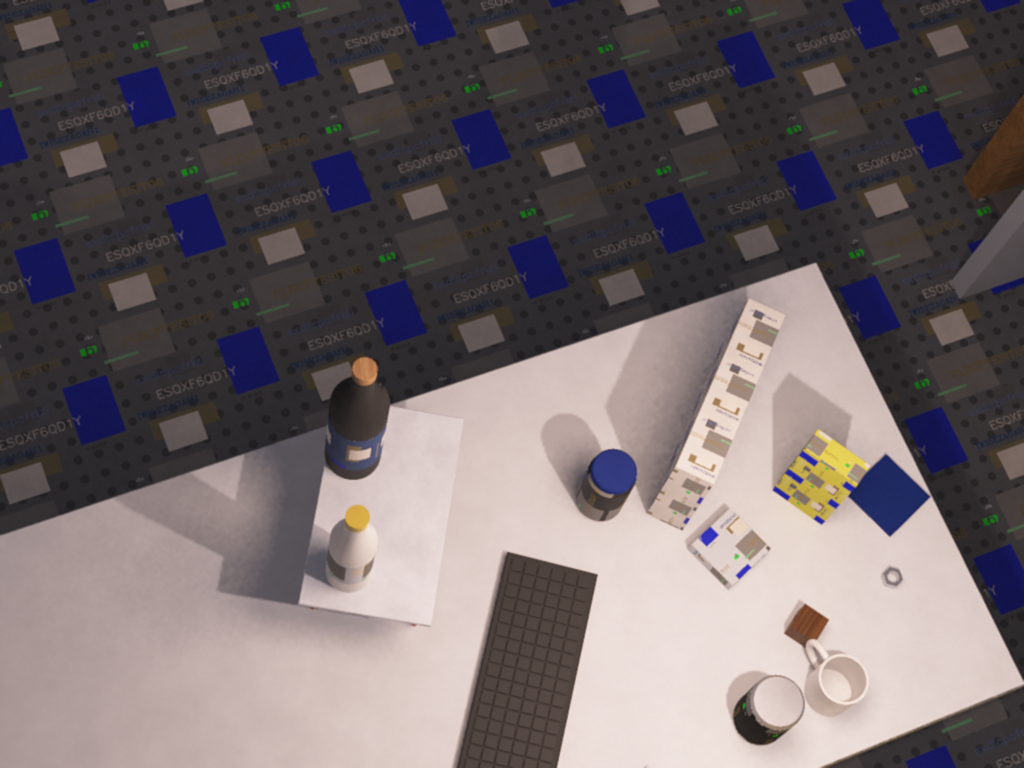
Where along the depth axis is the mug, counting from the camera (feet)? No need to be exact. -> 9 feet.
